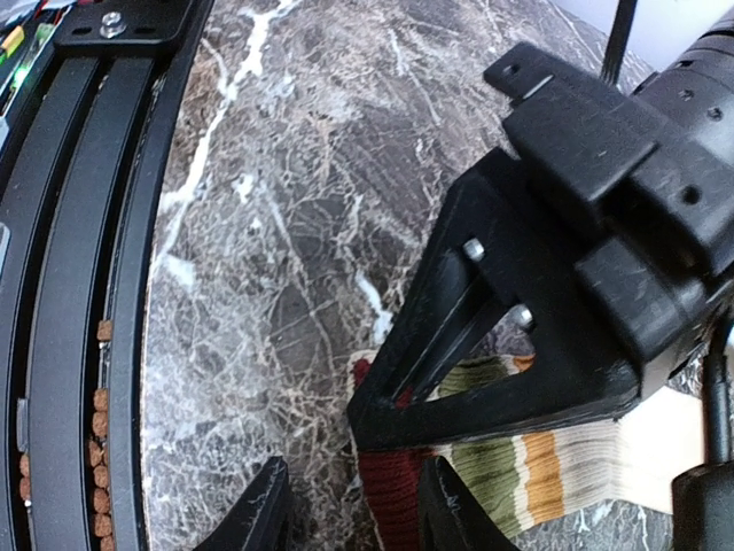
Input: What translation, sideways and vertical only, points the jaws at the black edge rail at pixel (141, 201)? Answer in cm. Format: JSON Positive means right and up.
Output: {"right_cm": -8.0, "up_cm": 5.7}
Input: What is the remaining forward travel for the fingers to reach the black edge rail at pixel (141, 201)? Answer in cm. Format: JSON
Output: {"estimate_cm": 6.6}
